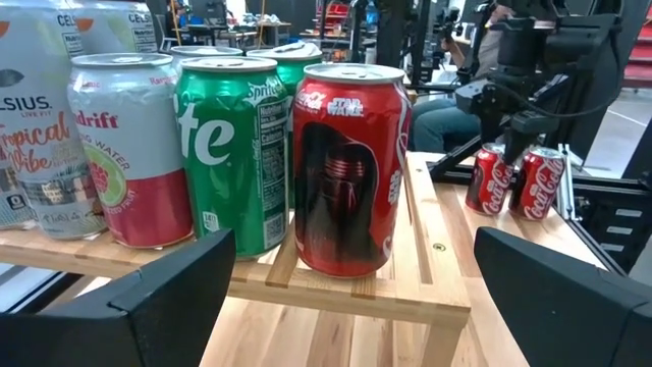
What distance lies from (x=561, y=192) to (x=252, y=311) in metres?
0.608

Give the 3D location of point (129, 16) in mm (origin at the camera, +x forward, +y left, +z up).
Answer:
(236, 144, 123)

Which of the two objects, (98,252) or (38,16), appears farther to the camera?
(98,252)

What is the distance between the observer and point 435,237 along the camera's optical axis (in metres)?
0.255

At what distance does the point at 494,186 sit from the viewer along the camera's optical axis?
0.581 meters

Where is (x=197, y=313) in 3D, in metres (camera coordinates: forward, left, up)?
(0.082, 0.033, -0.032)

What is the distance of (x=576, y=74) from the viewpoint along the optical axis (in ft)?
1.941

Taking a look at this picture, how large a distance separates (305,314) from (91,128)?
0.302m

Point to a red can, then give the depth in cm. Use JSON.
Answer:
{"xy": [346, 167], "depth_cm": 16.3}

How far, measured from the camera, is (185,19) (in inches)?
197.69

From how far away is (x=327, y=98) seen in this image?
154 millimetres

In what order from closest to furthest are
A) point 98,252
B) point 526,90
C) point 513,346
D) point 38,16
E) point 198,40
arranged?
point 38,16
point 98,252
point 513,346
point 526,90
point 198,40

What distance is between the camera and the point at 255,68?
169mm

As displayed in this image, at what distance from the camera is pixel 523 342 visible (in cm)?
8.6

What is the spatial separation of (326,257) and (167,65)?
0.475 ft

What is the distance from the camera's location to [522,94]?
1.638ft

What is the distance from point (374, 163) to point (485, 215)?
0.530 meters

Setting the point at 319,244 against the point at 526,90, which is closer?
the point at 319,244
